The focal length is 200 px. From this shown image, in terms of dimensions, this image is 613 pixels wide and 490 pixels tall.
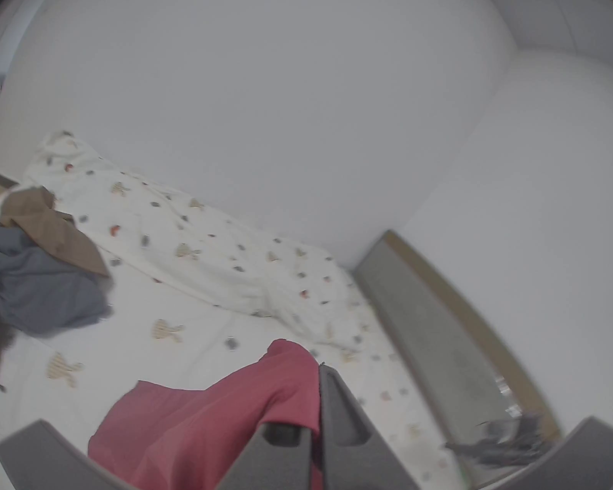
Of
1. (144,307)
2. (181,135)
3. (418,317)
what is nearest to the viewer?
(144,307)

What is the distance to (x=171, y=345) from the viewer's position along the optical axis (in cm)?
39.3

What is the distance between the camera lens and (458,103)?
0.969m

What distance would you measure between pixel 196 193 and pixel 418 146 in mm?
1289

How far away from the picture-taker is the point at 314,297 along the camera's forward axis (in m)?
0.826

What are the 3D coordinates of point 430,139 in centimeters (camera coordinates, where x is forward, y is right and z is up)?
(107.3, 77.8, 69.3)

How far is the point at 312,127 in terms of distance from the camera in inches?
35.65

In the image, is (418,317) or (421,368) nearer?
(421,368)

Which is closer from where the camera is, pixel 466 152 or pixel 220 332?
pixel 220 332

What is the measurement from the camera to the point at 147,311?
0.424 metres

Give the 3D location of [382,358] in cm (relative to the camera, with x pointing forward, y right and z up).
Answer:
(78.7, 34.9, -51.5)

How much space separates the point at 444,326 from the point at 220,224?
115.8cm

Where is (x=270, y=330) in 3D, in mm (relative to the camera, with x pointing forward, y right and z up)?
(615, -120, -280)

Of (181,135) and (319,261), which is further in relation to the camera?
(319,261)

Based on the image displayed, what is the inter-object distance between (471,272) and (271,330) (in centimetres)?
105.9

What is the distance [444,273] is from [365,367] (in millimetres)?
744

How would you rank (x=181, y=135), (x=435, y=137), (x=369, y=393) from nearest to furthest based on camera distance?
(x=369, y=393), (x=181, y=135), (x=435, y=137)

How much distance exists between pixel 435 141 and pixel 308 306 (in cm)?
128.1

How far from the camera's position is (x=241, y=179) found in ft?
3.103

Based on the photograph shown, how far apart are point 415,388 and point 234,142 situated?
142.2 centimetres

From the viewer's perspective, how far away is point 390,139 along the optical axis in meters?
1.022

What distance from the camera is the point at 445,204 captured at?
1.167 m

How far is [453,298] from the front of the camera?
83.9cm
